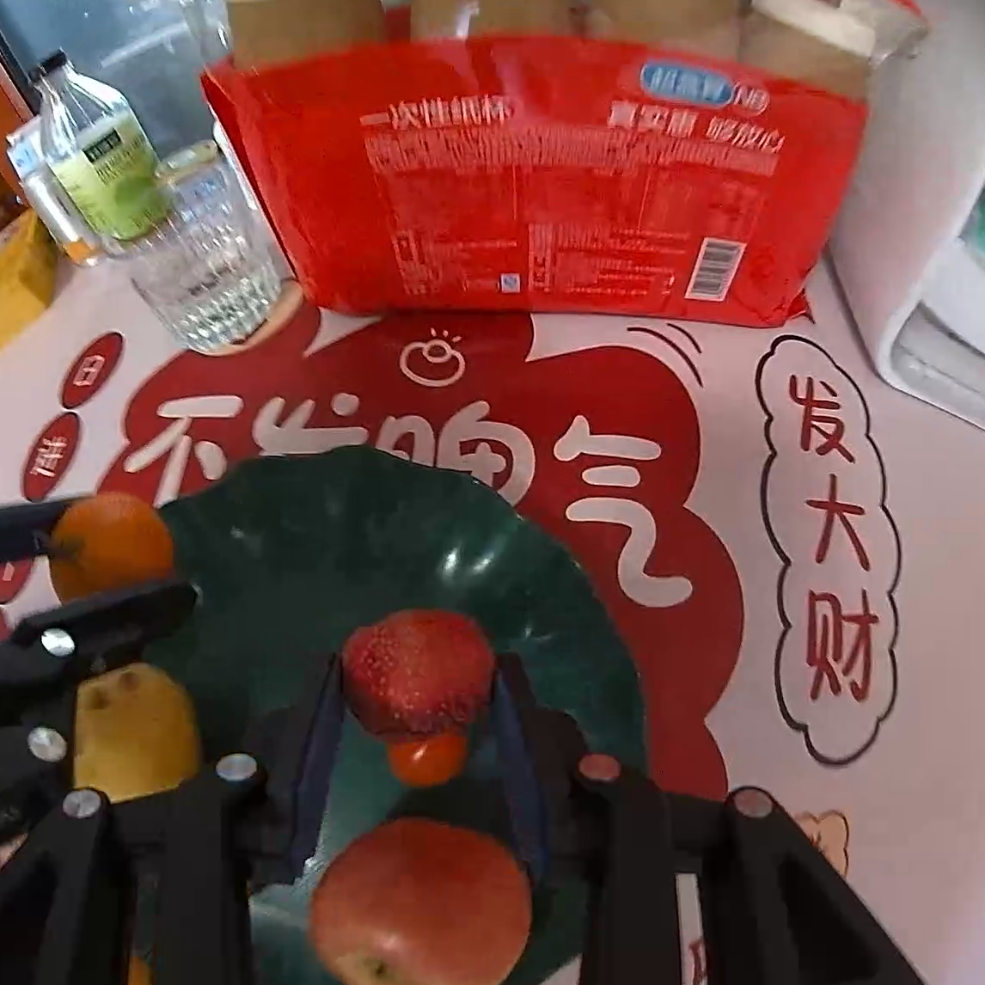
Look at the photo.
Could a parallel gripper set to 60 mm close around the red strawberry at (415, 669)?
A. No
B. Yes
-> B
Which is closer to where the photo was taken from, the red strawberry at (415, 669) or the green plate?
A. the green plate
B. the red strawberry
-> B
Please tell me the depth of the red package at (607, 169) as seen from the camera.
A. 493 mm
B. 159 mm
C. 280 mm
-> B
